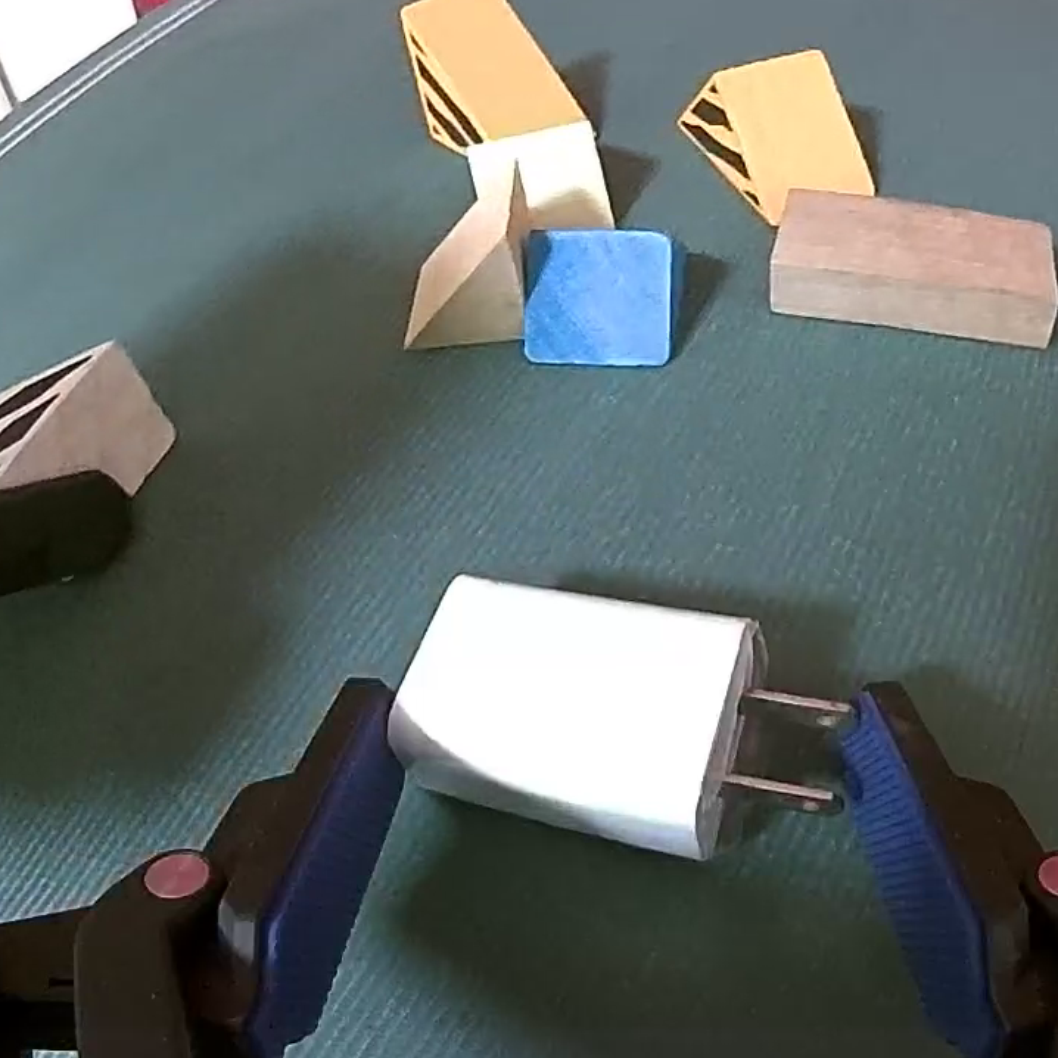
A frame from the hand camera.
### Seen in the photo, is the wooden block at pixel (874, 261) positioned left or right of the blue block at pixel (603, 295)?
right

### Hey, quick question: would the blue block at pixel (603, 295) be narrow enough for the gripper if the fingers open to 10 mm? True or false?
false

